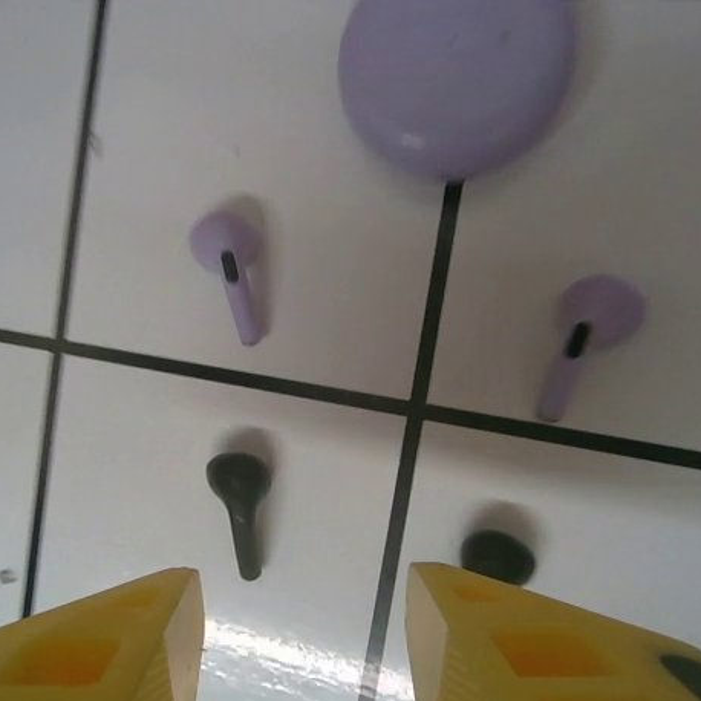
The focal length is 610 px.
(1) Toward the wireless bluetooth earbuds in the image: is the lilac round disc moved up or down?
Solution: Down.
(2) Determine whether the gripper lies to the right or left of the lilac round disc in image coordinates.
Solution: Left.
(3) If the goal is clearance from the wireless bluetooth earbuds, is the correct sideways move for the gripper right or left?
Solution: Right.
